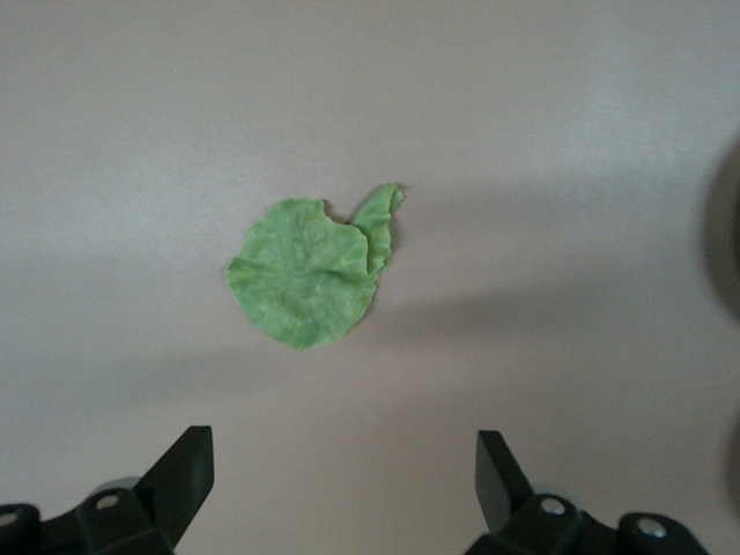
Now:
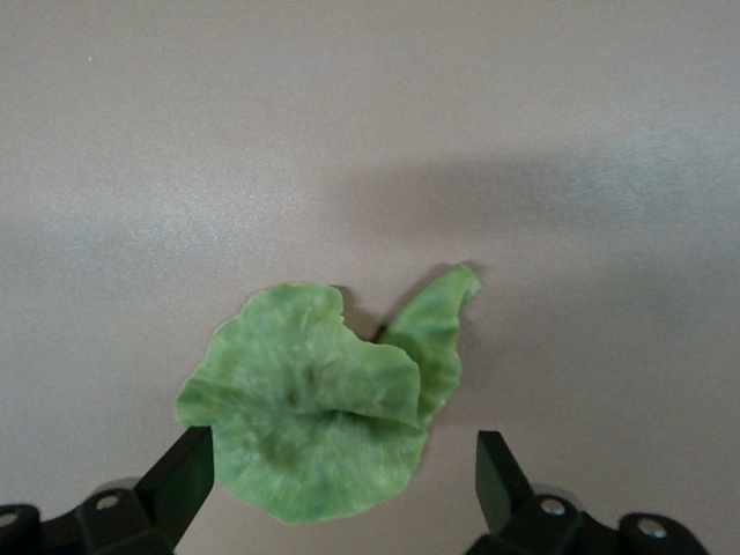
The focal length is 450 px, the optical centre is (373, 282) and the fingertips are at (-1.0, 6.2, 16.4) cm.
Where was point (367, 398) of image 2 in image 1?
[339, 257]
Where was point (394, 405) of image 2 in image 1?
[354, 262]
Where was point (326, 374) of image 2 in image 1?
[315, 247]
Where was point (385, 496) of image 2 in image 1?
[351, 324]
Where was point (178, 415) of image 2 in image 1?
[227, 280]
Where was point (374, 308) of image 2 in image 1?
[343, 212]
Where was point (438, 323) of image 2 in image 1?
[378, 216]
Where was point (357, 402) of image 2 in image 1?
[333, 261]
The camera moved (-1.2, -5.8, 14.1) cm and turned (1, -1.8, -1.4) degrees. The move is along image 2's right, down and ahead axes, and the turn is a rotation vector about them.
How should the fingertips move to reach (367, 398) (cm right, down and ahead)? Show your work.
In image 1: (339, 257)
Lens distortion: small
Corrected for the turn = (339, 257) rotated by (-1, 1.8, 1.4) degrees = (354, 264)
Parallax in y = 264 − 398 = -134 px
Pixels from centre = 264 − 282 = -18 px
Depth = (focal length × move down − pixels from centre × move ahead) / parallax = (450 × (-5.8) − (-18) × 14.1) / (-134) = (-2610 − (-253.8)) / (-134) = -2356.2 / (-134) = 17.6 cm
Right of the camera = (x − centre x) × depth / focal length = (367 − 373) × 17.6 / 450 = -0.2 cm
Down from the camera = (y − centre y) × depth / focal length = (398 − 282) × 17.6 / 450 = 4.5 cm
Offset = (right, down, depth) − fingertips = (-0.2, 4.5, 17.6) − (-1.0, 6.2, 16.4) = (0.8, -1.7, 1.2) cm
Would the fingertips close on that exact spot? maybe
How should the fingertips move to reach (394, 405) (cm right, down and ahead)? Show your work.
In image 1: (354, 262)
Lens distortion: small
Corrected for the turn = (354, 262) rotated by (-1, 1.8, 1.4) degrees = (369, 270)
Parallax in y = 270 − 405 = -135 px
Pixels from centre = 270 − 282 = -12 px
Depth = (focal length × move down − pixels from centre × move ahead) / parallax = (450 × (-5.8) − (-12) × 14.1) / (-135) = (-2610 − (-169.2)) / (-135) = -2440.8 / (-135) = 18.1 cm
Right of the camera = (x − centre x) × depth / focal length = (394 − 373) × 18.1 / 450 = 0.8 cm
Down from the camera = (y − centre y) × depth / focal length = (405 − 282) × 18.1 / 450 = 4.9 cm
Offset = (right, down, depth) − fingertips = (0.8, 4.9, 18.1) − (-1.0, 6.2, 16.4) = (1.8, -1.3, 1.7) cm
Would the fingertips close on that exact spot? no
